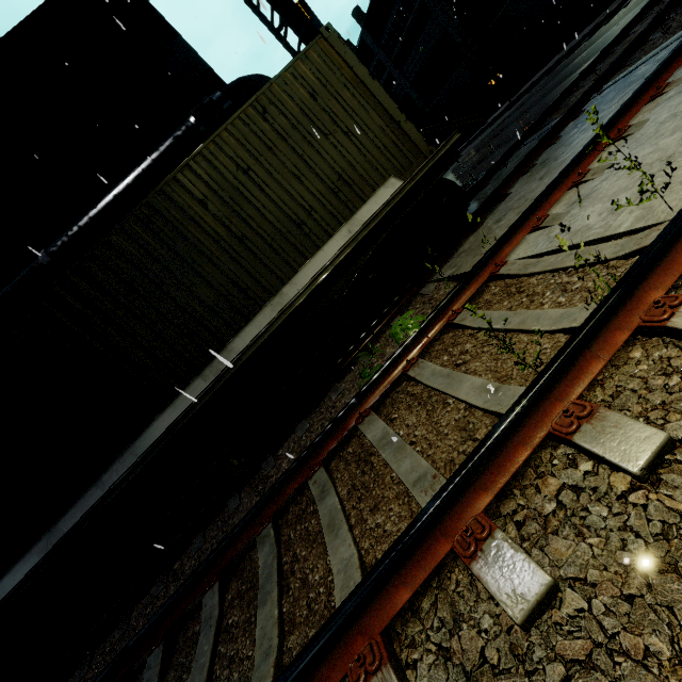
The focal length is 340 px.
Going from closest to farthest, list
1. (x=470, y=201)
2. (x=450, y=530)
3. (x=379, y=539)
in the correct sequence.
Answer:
(x=450, y=530) → (x=379, y=539) → (x=470, y=201)

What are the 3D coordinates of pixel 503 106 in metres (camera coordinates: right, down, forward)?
(13.72, -19.83, 28.78)

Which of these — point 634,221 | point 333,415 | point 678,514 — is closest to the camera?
point 678,514

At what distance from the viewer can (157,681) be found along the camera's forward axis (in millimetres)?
3043

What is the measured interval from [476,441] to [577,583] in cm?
100

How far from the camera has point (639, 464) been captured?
1.43 m

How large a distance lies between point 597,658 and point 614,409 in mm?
1039

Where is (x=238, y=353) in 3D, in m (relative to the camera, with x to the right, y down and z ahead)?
(-1.63, 0.19, 5.40)

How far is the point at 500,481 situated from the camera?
1764 mm

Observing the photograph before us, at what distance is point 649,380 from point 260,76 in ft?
35.3

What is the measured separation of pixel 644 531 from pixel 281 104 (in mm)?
6534

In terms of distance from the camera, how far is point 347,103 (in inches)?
225

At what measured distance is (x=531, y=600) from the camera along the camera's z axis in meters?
1.36

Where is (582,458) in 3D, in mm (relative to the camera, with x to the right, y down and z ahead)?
(1167, 569, 1648)

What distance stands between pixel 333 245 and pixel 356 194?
1014 mm

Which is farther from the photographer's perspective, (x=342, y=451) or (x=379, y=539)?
(x=342, y=451)

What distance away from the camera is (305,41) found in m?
8.57

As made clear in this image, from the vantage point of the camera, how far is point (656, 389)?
1.63 meters

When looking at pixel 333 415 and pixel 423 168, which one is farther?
pixel 423 168

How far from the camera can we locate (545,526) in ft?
5.16

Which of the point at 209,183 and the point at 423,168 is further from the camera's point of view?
the point at 423,168

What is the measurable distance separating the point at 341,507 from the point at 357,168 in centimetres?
524

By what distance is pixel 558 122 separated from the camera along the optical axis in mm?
6586
